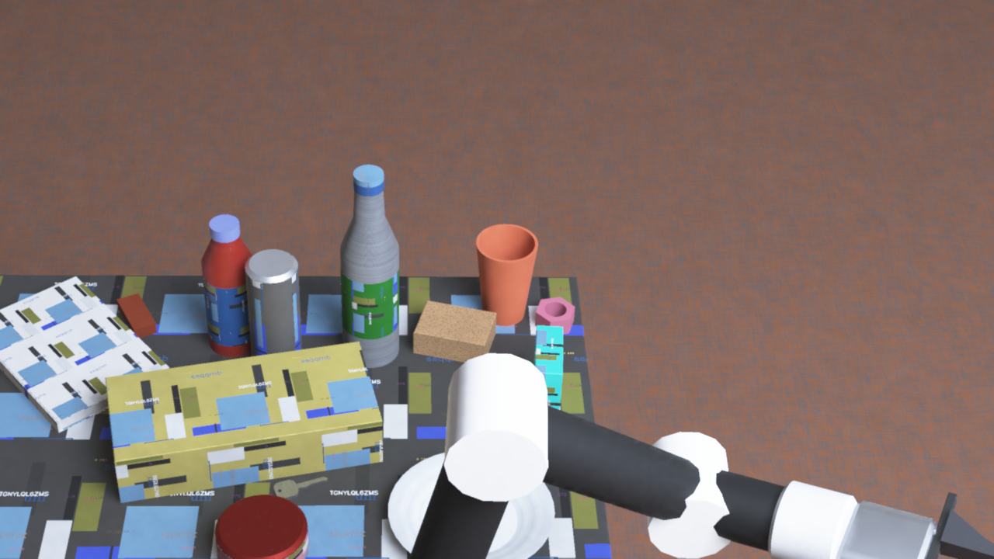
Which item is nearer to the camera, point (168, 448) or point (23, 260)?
point (168, 448)

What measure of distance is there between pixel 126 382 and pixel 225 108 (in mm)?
1658

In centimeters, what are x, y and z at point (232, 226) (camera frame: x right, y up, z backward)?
(-26.7, 5.4, -165.4)

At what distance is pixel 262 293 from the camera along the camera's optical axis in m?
1.641

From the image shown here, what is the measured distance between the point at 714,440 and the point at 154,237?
185.6 centimetres

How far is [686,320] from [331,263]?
622 millimetres

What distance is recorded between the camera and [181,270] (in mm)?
2817

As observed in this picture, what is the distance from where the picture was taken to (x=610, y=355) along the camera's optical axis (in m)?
2.689

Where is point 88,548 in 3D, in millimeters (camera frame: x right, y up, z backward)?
(-381, -251, -1525)

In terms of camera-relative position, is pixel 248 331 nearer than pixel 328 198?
Yes

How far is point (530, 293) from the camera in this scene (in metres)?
1.836

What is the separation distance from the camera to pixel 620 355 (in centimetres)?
269.0

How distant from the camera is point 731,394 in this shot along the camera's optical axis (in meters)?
2.629

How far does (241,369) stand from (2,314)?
30.1cm

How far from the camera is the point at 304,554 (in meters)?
1.515

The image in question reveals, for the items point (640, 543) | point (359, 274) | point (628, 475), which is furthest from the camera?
point (640, 543)

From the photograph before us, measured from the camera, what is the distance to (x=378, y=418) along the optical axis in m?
1.592
